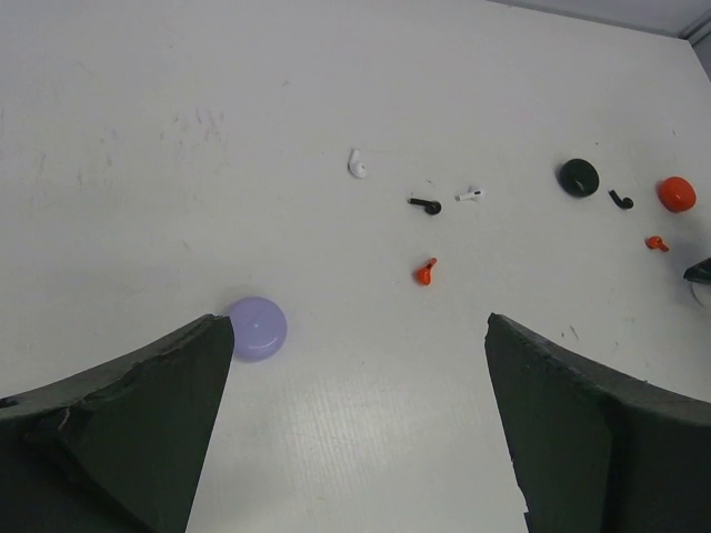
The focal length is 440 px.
Find the depth of the point at (21, 366). Measure in meters. -> 0.283 metres
So how far away from us is the point at (593, 151) in this picture in meters? -> 0.563 metres
Measure the point at (583, 353) to the point at (593, 151), straight line. Measure in meters. -> 0.280 metres
Which of the two, the point at (256, 178) or the point at (642, 444), is further from the camera? -> the point at (256, 178)
Please report the distance between the lens and the point at (583, 353). Measure in meters. -> 0.442 metres
Distance of the point at (62, 187) from camera < 0.2 metres? True or false? -> false
